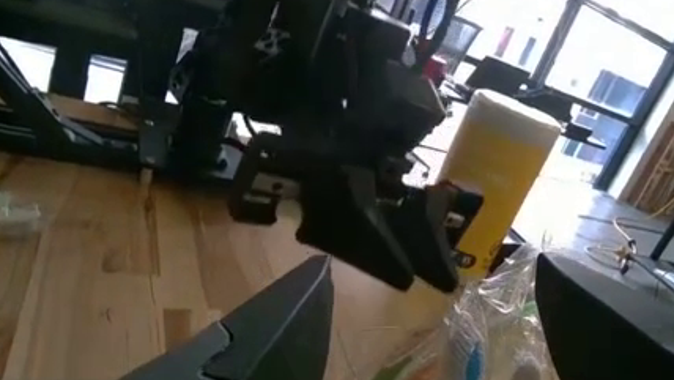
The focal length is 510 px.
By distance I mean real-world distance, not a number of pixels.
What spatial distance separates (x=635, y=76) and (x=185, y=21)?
4783 mm

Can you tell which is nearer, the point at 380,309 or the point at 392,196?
the point at 392,196

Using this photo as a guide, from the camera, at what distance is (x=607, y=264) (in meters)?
3.084

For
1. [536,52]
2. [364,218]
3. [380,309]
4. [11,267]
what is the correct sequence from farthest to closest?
1. [536,52]
2. [380,309]
3. [11,267]
4. [364,218]

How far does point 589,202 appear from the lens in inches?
168.92

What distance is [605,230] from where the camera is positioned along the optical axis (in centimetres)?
368.4

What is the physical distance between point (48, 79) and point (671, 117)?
508.7 centimetres

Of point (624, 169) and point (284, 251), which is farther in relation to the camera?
point (624, 169)

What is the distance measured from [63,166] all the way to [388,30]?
0.376m

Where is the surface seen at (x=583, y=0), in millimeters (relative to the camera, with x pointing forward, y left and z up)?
(4022, -2059, 1581)

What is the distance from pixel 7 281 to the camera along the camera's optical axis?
376 millimetres

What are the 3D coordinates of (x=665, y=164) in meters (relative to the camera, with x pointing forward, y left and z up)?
(4.537, -3.142, 0.240)

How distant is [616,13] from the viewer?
4.138 metres

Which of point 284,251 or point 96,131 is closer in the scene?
point 284,251

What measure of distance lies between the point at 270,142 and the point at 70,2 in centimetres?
71.2

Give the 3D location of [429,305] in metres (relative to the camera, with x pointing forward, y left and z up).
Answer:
(0.533, -0.099, -0.121)

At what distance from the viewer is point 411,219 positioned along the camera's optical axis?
32.8 centimetres

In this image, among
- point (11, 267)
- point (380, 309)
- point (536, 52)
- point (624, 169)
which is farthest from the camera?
point (624, 169)

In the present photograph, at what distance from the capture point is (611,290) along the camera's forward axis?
0.081 metres

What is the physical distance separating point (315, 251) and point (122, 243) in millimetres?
187

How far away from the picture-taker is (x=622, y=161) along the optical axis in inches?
188.20

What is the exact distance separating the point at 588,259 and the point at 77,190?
317.5cm

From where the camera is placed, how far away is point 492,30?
3.933 metres
